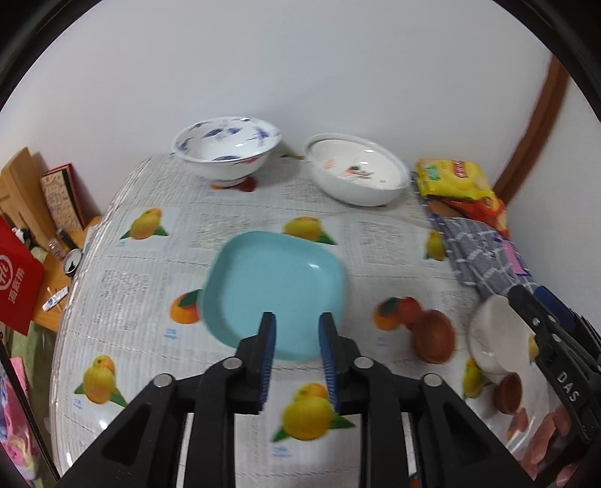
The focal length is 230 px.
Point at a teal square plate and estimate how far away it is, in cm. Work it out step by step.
Pixel: (274, 293)
Endpoints: (207, 277), (342, 313)
Size in the image = sqrt((342 - 207)^2 + (313 - 277)^2) = 140 px
Actual size ≈ 14.6 cm
Depth = focal length * actual size / size in the image = 230 * 14.6 / 140 = 24.0 cm
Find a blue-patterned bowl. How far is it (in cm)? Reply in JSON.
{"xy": [227, 148], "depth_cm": 39.8}
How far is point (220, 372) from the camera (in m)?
0.070
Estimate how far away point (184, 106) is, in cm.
34.8
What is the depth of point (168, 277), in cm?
26.0
